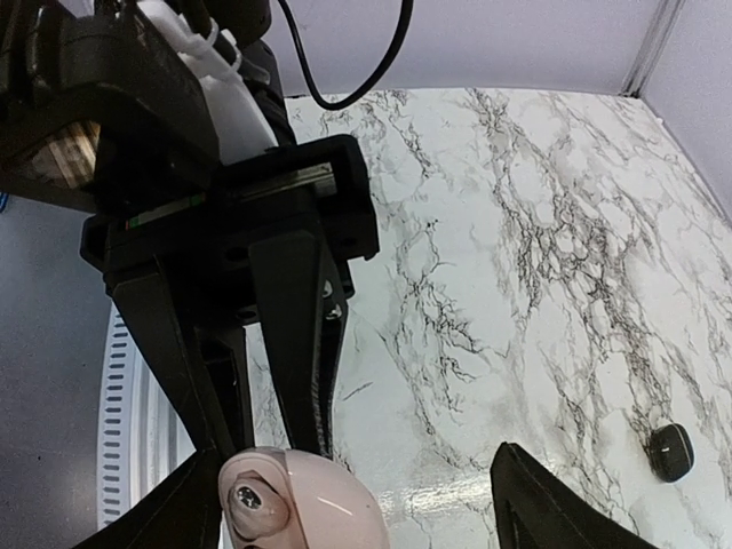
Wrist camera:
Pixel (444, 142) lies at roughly 46.8 centimetres from the camera.
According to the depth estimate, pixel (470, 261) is 37.9 centimetres from the camera.
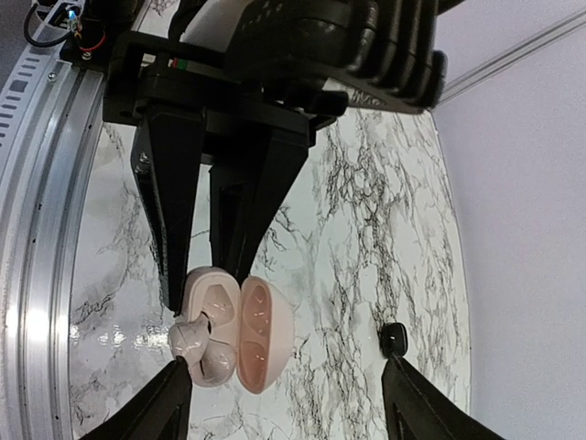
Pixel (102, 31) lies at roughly 27.9 centimetres from the camera.
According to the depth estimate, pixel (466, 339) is 56.2 centimetres from the camera.
